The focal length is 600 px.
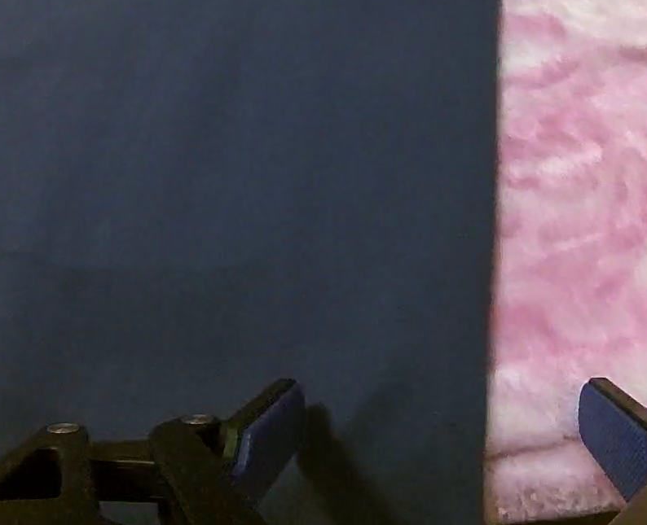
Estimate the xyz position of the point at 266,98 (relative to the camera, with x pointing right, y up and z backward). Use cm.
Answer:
(-2.7, 7.3, -26.4)

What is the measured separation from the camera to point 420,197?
0.224 metres

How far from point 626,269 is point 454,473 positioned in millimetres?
92

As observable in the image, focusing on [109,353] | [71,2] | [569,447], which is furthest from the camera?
[71,2]

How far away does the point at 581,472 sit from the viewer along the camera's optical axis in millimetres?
176

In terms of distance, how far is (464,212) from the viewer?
0.217m

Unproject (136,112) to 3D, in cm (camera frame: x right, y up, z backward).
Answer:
(-9.7, 7.5, -29.4)

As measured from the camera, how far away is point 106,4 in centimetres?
34.0

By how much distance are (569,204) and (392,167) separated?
0.227 feet

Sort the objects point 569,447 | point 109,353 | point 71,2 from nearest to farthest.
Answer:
point 569,447 < point 109,353 < point 71,2

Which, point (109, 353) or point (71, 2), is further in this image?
point (71, 2)

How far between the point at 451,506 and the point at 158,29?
27.7 cm

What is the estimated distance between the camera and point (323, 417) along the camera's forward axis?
0.210 m

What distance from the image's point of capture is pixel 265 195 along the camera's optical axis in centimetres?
24.8

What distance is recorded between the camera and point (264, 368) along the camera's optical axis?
22.5 cm

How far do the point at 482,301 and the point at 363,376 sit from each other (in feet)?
0.161

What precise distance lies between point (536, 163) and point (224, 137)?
13.5 cm

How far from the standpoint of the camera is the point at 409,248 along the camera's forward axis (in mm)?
220

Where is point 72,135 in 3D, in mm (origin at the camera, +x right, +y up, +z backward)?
(-140, 68, -310)

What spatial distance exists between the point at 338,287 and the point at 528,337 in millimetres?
71

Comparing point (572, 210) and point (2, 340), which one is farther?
point (2, 340)

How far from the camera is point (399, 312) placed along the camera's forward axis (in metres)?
0.213
